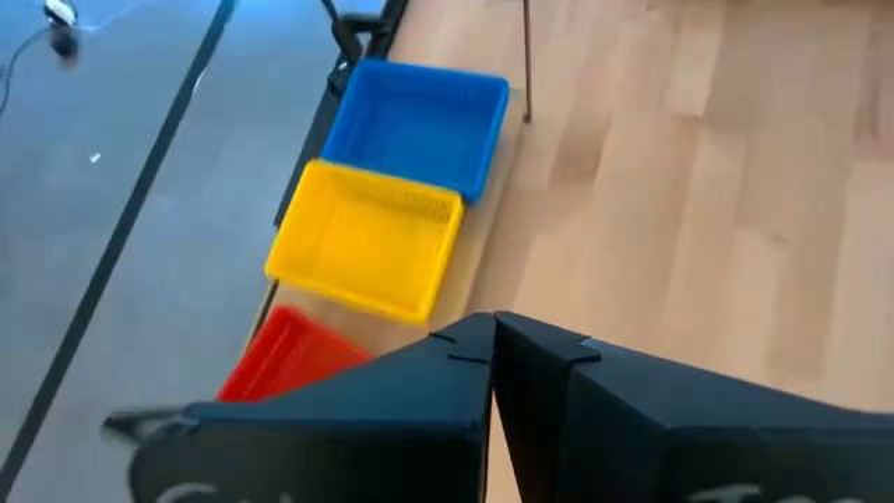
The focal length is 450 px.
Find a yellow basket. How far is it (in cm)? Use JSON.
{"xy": [361, 249], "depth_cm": 45.7}
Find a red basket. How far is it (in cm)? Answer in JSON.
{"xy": [299, 354], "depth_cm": 44.0}
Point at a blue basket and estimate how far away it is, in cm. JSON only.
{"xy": [414, 132], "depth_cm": 48.3}
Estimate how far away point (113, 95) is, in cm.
188.2
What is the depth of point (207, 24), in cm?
190.1
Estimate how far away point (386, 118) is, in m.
0.493
